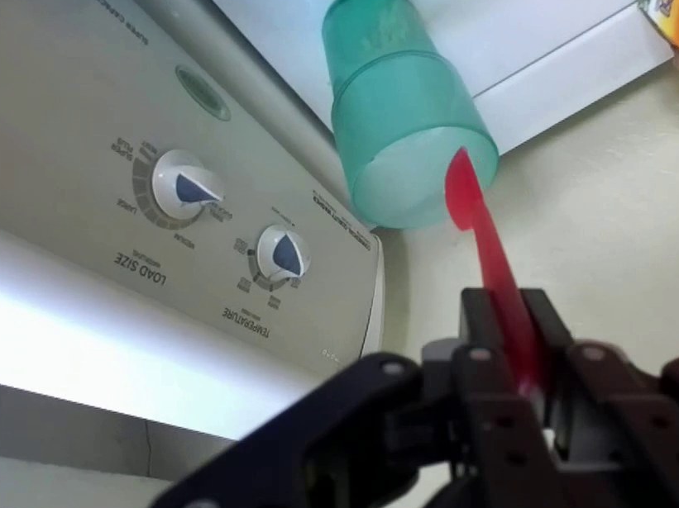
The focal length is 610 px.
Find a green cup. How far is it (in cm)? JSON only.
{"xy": [408, 120], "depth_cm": 31.4}
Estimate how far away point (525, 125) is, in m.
0.548
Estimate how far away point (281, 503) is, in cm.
8.7
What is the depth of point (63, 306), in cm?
27.9
